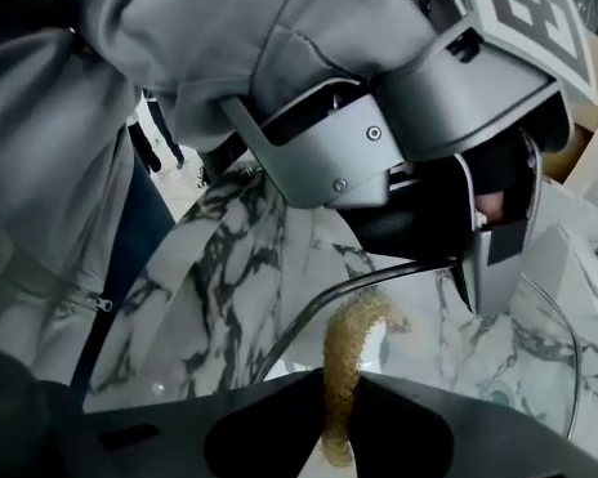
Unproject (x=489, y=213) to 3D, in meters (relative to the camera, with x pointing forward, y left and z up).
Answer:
(0.074, -0.098, 0.018)

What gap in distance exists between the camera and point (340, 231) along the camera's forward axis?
27.3cm

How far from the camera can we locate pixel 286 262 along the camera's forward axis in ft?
0.625

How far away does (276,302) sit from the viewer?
0.173 m

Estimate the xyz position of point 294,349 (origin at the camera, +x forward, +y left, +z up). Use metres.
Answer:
(0.191, 0.008, -0.119)

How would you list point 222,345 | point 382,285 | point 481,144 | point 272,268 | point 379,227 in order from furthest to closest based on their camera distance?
1. point 382,285
2. point 272,268
3. point 379,227
4. point 222,345
5. point 481,144

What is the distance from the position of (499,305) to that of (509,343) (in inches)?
7.19

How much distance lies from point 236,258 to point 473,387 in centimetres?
27.6

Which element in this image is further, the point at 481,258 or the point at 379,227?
the point at 379,227

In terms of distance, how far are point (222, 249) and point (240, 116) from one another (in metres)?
0.063

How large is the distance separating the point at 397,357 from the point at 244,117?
0.242 meters

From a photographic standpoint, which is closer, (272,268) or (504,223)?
(504,223)

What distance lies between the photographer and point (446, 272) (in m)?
0.234

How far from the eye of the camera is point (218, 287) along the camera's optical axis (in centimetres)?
9.5

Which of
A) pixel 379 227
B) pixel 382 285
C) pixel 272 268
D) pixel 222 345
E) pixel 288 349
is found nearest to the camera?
pixel 222 345

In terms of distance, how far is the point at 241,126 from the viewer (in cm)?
8.8

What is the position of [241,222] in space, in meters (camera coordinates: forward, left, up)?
(0.110, 0.032, 0.010)

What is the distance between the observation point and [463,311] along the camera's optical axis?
0.623 feet

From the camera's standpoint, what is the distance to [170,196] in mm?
1405

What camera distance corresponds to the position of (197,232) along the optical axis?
9.1cm

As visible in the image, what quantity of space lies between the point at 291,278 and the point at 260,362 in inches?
3.63

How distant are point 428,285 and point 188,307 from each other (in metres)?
0.271

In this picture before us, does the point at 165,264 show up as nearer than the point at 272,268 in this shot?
Yes
